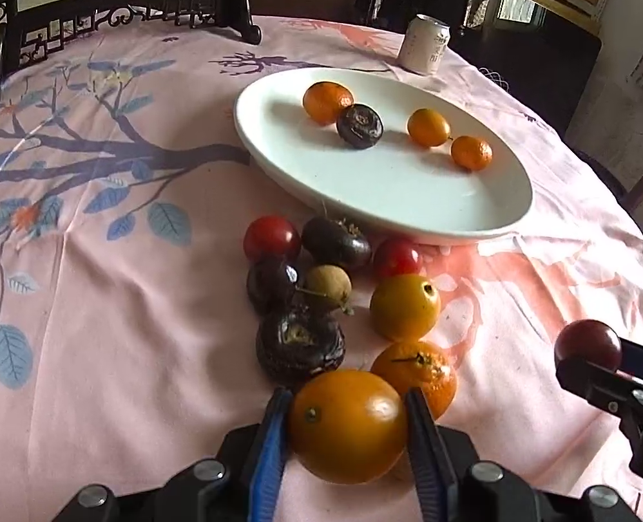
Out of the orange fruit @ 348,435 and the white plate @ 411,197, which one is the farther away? the white plate
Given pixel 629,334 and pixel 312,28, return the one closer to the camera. pixel 629,334
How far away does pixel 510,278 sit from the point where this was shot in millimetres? 265mm
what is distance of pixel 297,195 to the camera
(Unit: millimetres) 241mm
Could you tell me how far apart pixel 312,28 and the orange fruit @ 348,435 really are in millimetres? 710mm
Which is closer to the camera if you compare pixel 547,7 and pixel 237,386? pixel 237,386
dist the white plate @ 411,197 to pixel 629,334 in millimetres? 218mm
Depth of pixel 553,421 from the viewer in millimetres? 187mm
